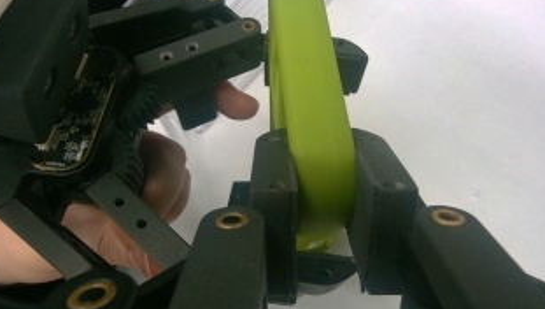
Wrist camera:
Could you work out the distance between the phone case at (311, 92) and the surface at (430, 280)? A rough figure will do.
About 0.06 m
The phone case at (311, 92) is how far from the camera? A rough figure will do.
About 0.10 m
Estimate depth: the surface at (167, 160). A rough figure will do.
About 0.19 m
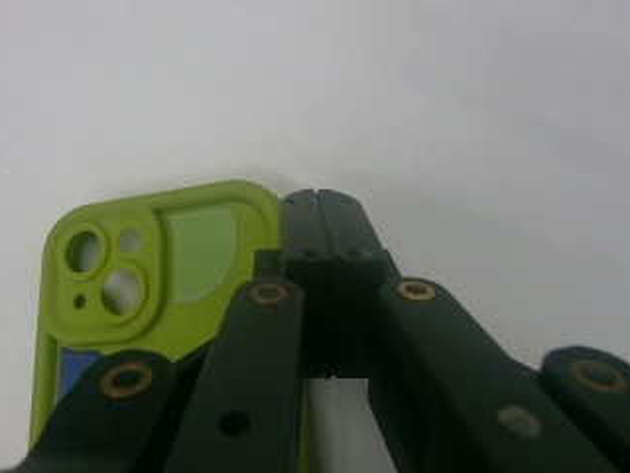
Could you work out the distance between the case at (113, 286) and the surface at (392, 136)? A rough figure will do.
About 0.09 m
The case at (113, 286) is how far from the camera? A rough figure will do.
About 0.12 m
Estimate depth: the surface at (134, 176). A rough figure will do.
About 0.13 m
